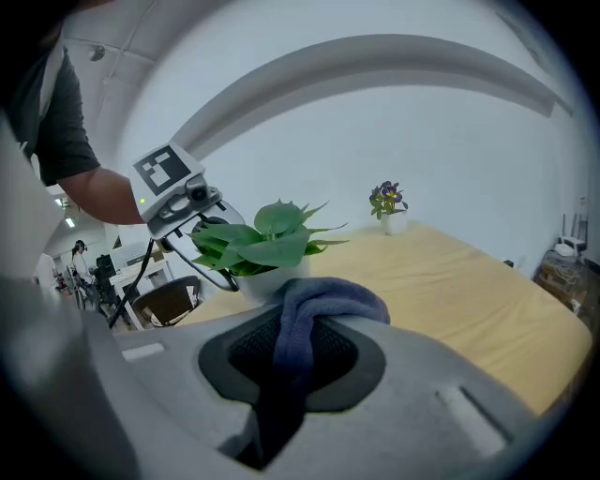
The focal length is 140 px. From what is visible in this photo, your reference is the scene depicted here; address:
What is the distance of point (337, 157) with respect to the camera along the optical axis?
1.618 ft

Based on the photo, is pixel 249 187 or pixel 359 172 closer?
pixel 359 172

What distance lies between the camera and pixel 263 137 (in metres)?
0.544

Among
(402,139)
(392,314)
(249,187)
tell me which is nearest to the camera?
(392,314)

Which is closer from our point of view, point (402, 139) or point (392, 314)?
point (392, 314)

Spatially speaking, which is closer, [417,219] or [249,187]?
[417,219]

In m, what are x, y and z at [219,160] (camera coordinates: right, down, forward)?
(-0.413, -0.401, 0.630)

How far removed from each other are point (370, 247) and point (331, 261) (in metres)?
0.112

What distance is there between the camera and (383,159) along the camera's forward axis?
450 mm

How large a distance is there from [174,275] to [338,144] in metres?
1.631

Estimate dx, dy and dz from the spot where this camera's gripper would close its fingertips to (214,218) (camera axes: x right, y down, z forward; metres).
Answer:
(-0.099, -0.077, 0.055)

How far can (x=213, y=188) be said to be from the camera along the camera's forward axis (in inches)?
6.35

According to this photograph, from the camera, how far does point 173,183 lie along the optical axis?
0.121 m

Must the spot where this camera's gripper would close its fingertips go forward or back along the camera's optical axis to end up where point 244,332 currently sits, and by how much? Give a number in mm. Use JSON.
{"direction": "back", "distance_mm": 44}

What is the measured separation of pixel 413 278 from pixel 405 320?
8.8cm

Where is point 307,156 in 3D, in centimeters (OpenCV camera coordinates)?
(3.5, -32.7, 52.2)

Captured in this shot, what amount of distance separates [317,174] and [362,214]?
237mm

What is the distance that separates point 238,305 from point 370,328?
0.859ft

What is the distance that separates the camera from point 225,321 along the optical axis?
71 millimetres

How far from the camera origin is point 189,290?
889 millimetres

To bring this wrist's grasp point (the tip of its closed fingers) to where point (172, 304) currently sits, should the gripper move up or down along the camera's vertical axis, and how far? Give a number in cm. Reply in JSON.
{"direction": "down", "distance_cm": 36.0}

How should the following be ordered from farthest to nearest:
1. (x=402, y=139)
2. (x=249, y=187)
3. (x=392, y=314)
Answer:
(x=249, y=187) > (x=402, y=139) > (x=392, y=314)

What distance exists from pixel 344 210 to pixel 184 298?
3.567ft

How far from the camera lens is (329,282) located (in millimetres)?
95

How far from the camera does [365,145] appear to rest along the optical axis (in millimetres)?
454

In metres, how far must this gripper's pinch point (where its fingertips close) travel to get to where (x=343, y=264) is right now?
0.232

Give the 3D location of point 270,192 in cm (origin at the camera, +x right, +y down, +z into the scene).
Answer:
(-12.7, -20.0, 60.6)
